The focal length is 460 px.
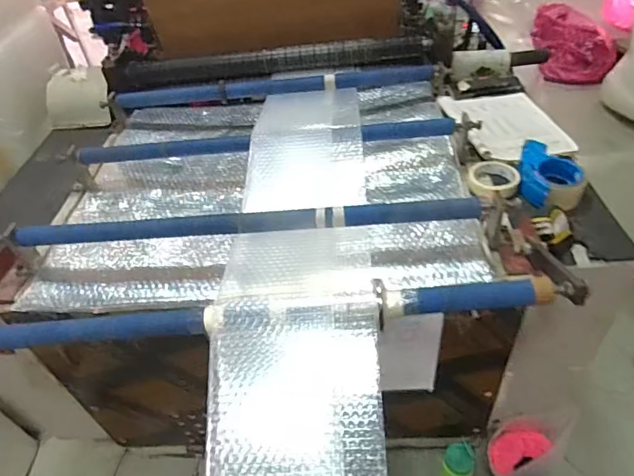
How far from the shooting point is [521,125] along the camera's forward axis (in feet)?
3.494

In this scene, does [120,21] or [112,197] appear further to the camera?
[120,21]

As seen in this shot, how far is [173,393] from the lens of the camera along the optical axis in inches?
46.74

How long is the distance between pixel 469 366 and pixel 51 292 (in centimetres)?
81.6

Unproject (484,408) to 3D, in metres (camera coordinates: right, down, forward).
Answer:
(0.384, 0.391, 1.064)

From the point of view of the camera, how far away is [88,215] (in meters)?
0.991

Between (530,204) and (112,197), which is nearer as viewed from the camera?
(530,204)

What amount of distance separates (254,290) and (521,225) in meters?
0.486

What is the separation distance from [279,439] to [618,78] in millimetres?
2586

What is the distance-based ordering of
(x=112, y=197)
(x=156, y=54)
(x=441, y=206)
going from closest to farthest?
(x=441, y=206)
(x=112, y=197)
(x=156, y=54)

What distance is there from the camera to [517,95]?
1.179 meters

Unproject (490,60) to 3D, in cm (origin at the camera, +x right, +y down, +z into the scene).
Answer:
(46.9, -48.1, 125.8)

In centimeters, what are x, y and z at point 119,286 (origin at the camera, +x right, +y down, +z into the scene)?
(-35.7, 8.8, 83.9)

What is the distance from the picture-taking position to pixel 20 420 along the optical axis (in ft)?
4.402

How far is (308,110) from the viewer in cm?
103.8

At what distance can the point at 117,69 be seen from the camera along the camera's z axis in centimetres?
126.6

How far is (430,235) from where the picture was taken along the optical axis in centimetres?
83.5

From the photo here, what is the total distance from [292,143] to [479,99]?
21.36 inches

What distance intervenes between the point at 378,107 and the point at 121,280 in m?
0.793

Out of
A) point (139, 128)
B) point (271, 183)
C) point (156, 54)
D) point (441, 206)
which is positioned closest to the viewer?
point (441, 206)

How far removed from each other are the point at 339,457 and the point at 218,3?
121.3 cm

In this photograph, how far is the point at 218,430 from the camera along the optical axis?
59.2 centimetres

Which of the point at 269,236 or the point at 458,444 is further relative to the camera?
the point at 458,444
